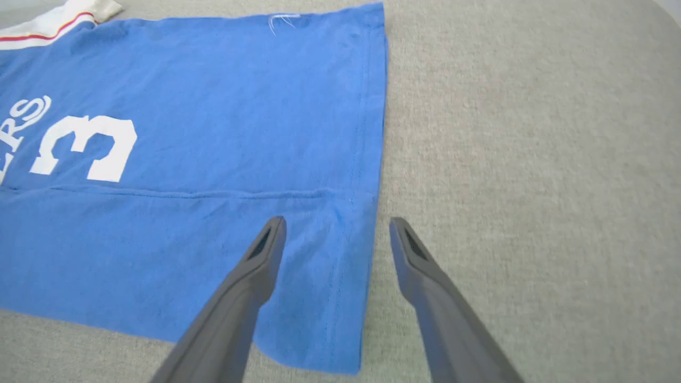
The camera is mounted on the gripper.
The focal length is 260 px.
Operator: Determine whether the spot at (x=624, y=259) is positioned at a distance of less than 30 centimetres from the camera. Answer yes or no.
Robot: Yes
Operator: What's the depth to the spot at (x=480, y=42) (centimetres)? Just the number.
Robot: 21.8
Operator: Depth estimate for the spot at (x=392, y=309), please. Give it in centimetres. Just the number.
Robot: 14.4
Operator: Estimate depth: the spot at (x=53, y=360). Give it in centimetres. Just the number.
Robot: 15.3
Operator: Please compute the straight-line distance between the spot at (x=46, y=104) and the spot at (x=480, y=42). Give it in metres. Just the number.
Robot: 0.385
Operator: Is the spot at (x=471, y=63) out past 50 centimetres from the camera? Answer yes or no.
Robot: No
